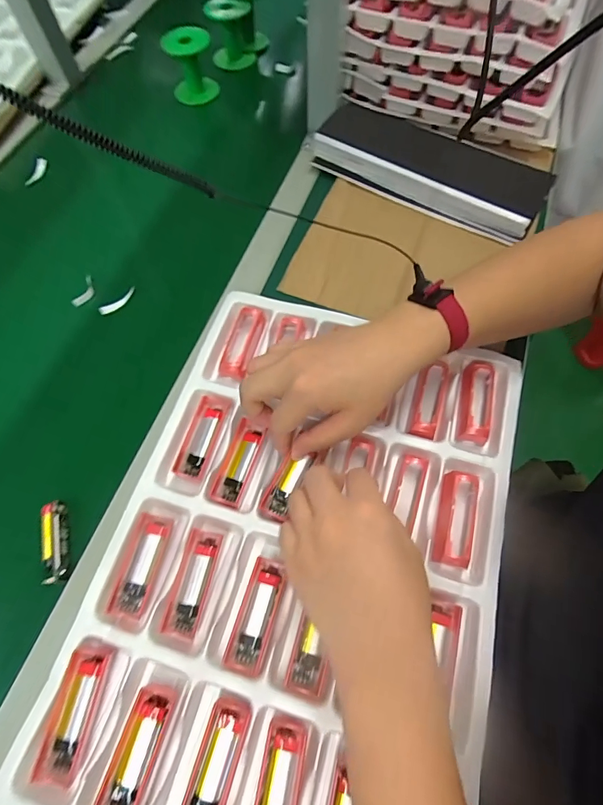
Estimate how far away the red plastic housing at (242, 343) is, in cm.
43.1
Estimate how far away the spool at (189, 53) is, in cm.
62.0
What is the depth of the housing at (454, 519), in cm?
35.6
